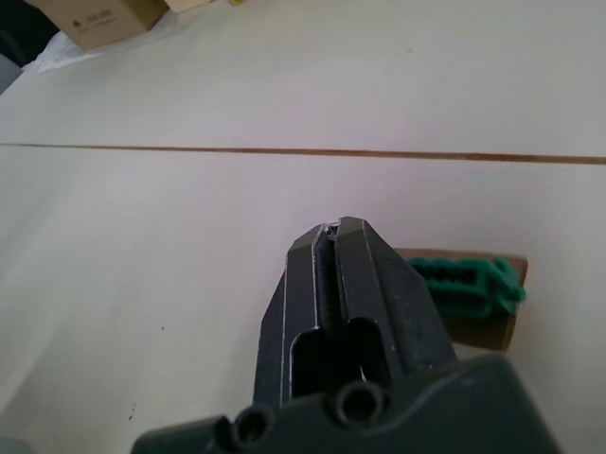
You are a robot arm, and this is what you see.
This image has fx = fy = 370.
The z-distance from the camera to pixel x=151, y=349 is 16cm.
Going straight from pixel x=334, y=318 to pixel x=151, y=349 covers 13cm.
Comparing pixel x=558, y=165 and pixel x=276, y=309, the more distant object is pixel x=558, y=165.
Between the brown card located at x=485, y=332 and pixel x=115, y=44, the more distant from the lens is pixel x=115, y=44.
